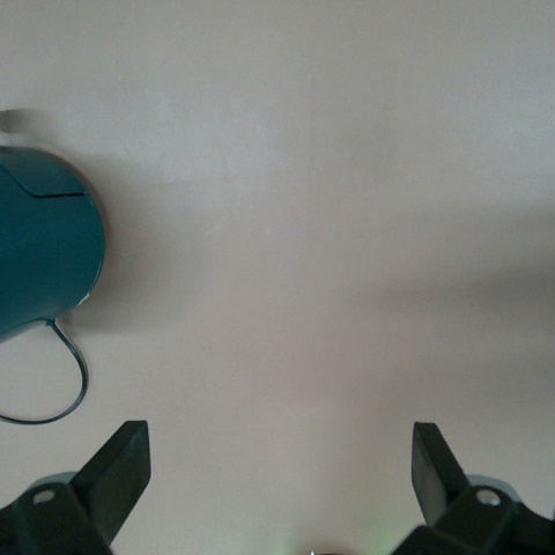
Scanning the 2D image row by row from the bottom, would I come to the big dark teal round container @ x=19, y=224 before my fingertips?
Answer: No.
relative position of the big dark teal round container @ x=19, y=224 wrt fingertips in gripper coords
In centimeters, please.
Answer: That's 28.1 cm to the left, 9.5 cm up and 29.0 cm forward.
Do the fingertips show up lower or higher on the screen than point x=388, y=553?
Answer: The fingertips are higher in the photo.
